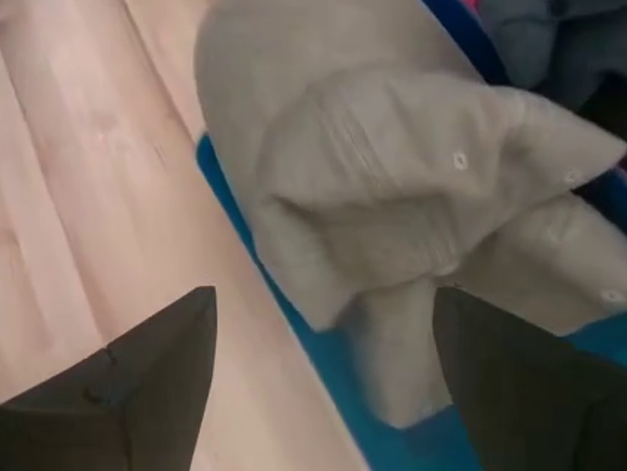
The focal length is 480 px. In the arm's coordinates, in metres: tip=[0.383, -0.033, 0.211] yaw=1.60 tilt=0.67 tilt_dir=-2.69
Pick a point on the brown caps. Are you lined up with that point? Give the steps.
Brown caps: pixel (407, 178)
Spot straight below the gripper: (398, 329)
Error right in the image ≈ 0.014 m
Error up in the image ≈ 0.064 m
Image right, in the arm's axes = (cos(yaw), sin(yaw)) = (cos(1.60), sin(1.60)) = (-0.029, 1.000)
Image up, in the arm's axes = (-sin(yaw), cos(yaw)) = (-1.000, -0.029)
Move = error right * image right + error up * image up = 0.014 * (-0.029, 1.000) + 0.064 * (-1.000, -0.029) = (-0.064, 0.012) m
Goal = tip + move = (0.383, -0.033) + (-0.064, 0.012) = (0.319, -0.021) m
Length of the move = sqrt((-0.064)^2 + 0.012^2) = 0.065 m
Lined up (within 0.02 m)? 0.065 >= 0.02, so no
